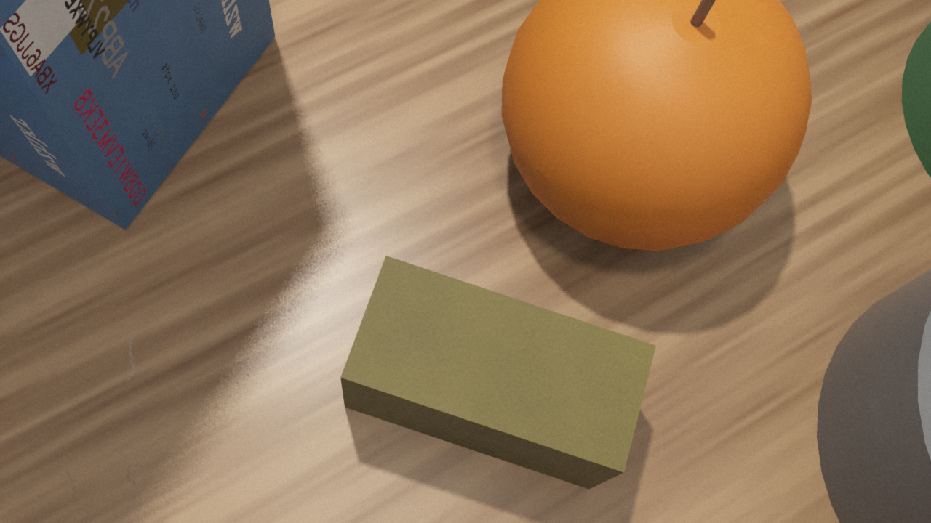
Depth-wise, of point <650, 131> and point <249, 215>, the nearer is point <650, 131>.
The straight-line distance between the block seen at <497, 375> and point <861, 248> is 0.12 metres.
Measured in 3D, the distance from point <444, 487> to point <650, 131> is 0.10 metres.
